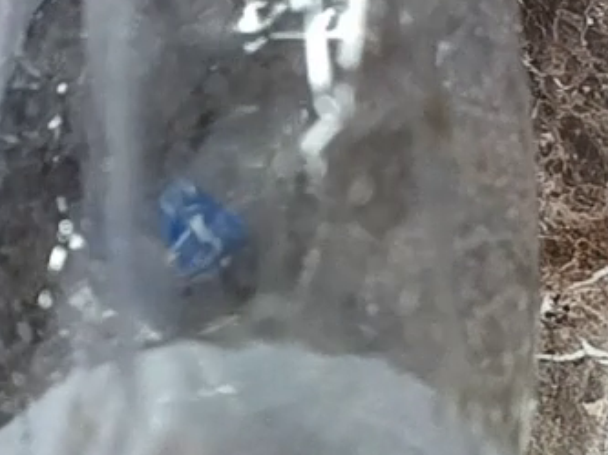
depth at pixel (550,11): 54.8 cm
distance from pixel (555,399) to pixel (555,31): 33.5 cm
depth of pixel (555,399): 38.5 cm
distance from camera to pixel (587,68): 51.1 cm
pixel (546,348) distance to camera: 40.2 cm
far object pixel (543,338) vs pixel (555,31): Pixel (555,31)
